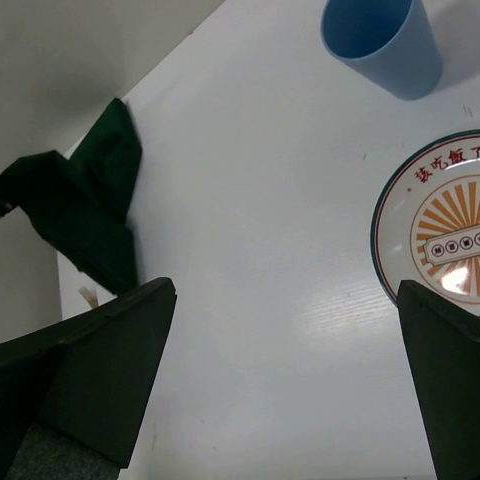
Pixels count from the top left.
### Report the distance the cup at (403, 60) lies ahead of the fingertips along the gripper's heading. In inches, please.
Roughly 10.1 in.

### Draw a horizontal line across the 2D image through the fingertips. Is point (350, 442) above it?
No.

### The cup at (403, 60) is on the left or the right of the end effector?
The cup at (403, 60)? right.

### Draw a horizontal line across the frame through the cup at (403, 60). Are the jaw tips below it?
Yes.

